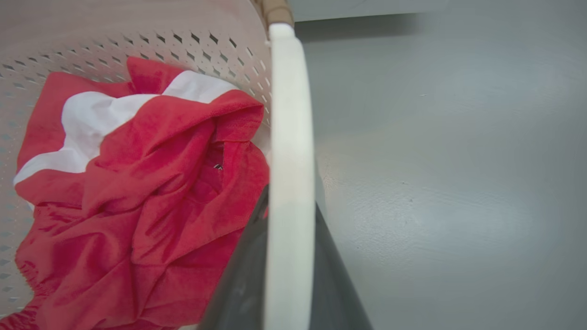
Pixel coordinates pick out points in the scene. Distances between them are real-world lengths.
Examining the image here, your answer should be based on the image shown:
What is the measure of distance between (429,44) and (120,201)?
27.5cm

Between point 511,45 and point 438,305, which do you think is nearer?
point 438,305

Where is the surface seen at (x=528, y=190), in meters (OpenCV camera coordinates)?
(0.187, 0.020, 0.177)

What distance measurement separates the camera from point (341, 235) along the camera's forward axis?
19.3cm

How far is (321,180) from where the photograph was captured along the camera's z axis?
0.204 metres

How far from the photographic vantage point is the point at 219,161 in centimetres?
17.4

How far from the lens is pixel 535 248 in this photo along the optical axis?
0.166 m

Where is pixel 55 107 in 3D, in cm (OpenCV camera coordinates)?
(-18.0, -4.4, 17.4)

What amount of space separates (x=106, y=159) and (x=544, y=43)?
36.5cm

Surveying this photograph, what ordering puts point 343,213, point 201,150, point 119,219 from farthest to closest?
point 343,213
point 201,150
point 119,219

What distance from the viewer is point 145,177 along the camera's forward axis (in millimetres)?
131

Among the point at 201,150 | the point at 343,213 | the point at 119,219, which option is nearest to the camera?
the point at 119,219

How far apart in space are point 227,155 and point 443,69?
205 mm

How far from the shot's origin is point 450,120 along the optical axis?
0.662ft

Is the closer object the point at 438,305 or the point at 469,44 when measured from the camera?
the point at 438,305

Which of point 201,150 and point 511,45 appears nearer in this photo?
point 201,150

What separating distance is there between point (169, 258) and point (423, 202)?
0.189 m

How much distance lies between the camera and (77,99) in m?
0.163

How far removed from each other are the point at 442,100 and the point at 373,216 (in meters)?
0.120

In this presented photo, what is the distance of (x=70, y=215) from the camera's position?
14.8cm

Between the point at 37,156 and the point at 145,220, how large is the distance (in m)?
0.126

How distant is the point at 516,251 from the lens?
16.8cm

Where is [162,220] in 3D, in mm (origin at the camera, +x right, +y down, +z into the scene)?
(-74, 32, 130)
